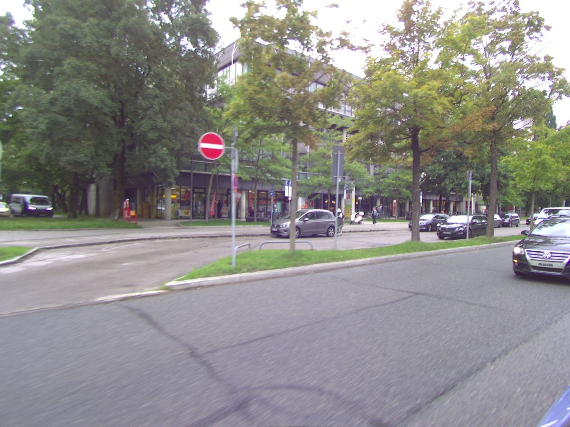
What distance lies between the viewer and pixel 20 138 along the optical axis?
21.8m

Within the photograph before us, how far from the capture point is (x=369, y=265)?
10474 mm

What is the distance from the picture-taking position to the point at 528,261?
7832 mm

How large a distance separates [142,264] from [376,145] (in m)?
9.33

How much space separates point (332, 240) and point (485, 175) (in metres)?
30.6

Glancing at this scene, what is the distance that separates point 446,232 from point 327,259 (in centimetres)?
1265

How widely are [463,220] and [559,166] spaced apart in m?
7.44

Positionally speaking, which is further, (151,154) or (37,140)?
(151,154)

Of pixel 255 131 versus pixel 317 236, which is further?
pixel 317 236

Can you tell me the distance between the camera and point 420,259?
11527 millimetres

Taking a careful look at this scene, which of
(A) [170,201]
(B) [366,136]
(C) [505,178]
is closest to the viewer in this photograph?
(B) [366,136]

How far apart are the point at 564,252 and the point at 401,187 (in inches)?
1262

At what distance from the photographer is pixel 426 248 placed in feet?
43.3

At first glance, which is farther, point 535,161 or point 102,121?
point 535,161

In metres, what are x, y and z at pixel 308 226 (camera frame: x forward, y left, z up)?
(19.97, -1.33, -0.68)

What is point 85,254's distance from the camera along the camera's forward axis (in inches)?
445

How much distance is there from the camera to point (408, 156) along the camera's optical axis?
14435mm

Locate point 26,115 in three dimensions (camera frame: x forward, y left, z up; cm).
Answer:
(1425, 1014, 372)

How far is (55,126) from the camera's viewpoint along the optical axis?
1513 centimetres

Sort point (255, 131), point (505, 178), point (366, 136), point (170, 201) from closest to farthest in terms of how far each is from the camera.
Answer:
point (255, 131) < point (366, 136) < point (170, 201) < point (505, 178)

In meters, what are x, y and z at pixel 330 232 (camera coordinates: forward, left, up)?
(21.02, -2.74, -1.08)

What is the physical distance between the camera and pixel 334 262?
986cm

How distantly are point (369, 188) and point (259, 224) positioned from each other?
18371 mm
